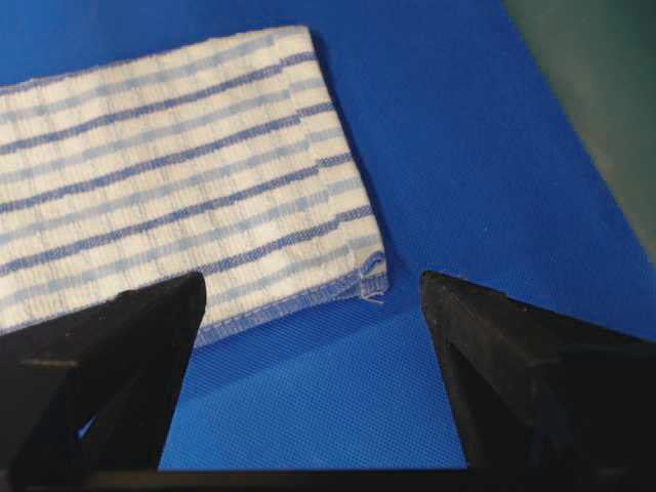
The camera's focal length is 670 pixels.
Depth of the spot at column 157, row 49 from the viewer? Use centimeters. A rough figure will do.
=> approx. 31 cm
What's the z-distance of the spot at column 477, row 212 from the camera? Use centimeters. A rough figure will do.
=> approx. 29 cm
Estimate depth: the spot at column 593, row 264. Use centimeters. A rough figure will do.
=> approx. 29 cm
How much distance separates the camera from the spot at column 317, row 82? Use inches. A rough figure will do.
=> approx. 12 in
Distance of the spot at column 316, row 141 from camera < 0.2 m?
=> no
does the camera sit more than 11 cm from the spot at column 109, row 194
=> yes
